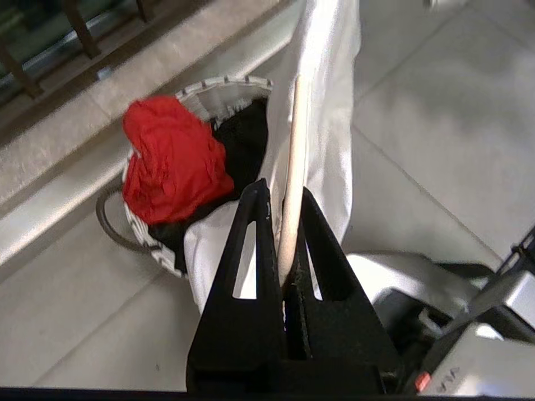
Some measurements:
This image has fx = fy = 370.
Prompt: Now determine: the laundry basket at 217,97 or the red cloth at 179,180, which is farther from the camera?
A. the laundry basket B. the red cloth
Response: A. the laundry basket

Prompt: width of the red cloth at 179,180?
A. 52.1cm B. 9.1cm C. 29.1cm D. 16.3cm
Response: D. 16.3cm

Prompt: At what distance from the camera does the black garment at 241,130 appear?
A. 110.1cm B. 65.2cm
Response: B. 65.2cm

